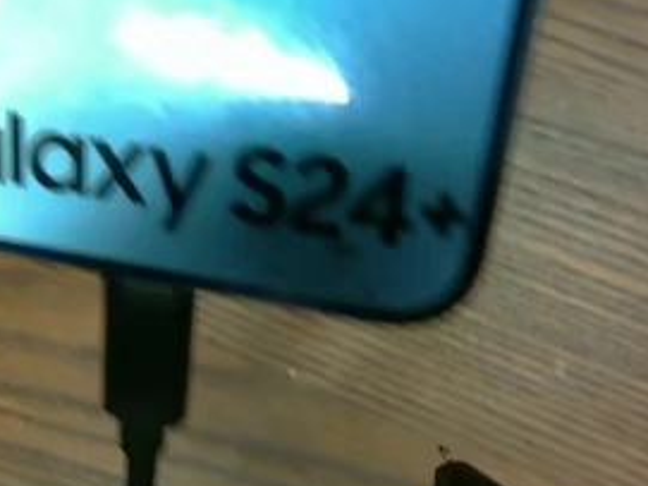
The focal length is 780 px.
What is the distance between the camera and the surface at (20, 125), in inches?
3.2 inches
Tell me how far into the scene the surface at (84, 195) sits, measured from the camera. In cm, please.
8.2 centimeters
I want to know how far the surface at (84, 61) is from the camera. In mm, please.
78 millimeters
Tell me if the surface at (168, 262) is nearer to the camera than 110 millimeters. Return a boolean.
True
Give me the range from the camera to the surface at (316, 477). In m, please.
0.220 meters
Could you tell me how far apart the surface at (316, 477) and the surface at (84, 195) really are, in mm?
157 millimeters
